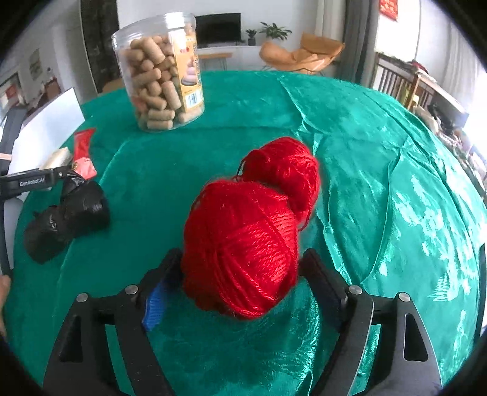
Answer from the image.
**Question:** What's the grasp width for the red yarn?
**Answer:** approximately 55 millimeters

